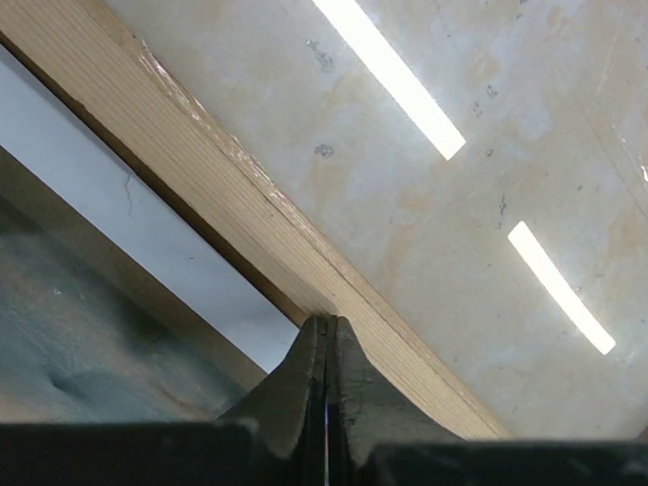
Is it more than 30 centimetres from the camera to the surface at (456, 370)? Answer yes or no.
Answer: no
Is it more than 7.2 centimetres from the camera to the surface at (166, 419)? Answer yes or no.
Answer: yes
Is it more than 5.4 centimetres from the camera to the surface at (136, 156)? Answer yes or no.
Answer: yes
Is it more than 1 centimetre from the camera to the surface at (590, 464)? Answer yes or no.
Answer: yes
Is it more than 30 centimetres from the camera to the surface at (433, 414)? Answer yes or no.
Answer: no
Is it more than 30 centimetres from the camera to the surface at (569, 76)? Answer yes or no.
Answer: no
